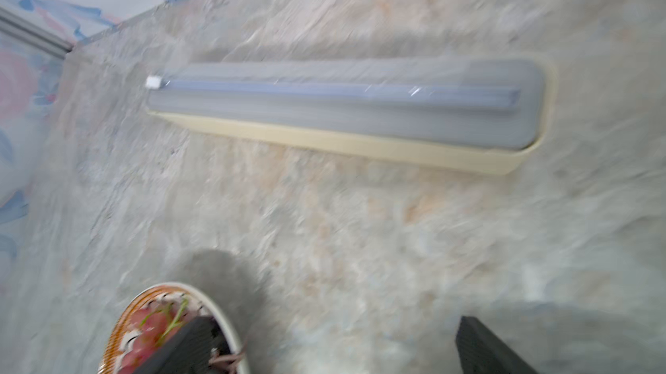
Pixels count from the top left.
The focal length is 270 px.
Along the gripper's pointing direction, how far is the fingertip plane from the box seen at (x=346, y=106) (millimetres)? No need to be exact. 134 mm.
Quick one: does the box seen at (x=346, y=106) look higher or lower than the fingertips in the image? Higher.
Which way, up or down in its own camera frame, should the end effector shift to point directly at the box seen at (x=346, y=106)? Up.
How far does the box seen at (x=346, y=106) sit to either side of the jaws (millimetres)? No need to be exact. 3 mm right.
